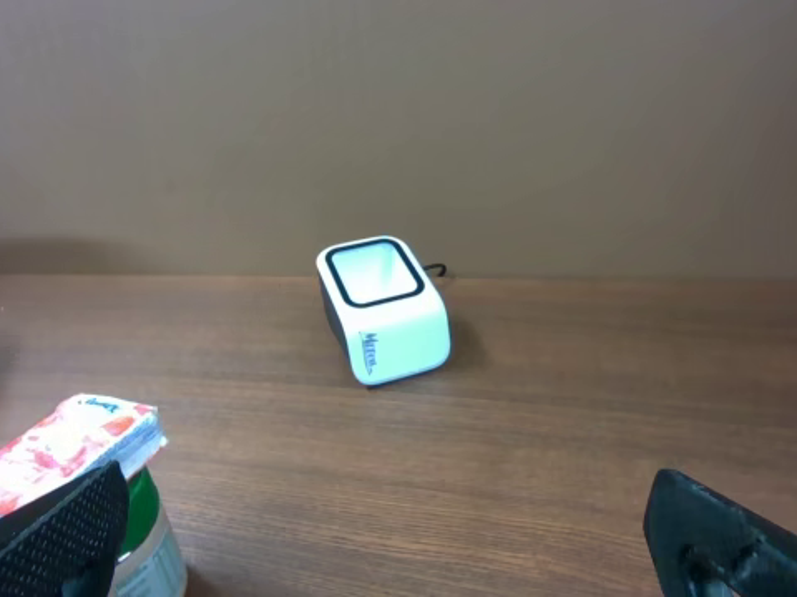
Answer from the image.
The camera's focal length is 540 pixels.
Seen from the camera, the white barcode scanner lies at a depth of 442 millimeters.
